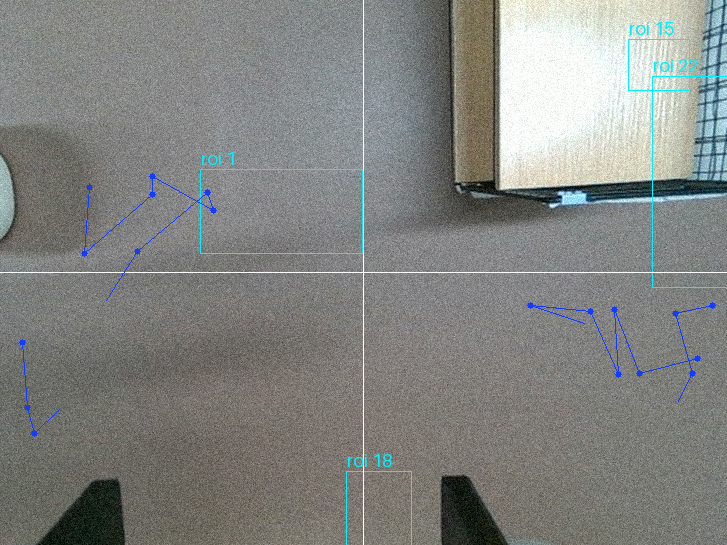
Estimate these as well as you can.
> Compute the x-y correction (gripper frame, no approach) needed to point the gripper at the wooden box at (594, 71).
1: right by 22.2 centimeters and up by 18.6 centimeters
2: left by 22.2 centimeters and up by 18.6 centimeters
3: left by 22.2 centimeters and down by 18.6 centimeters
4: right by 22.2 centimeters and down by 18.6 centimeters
1
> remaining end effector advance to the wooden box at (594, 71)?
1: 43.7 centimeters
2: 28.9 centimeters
2
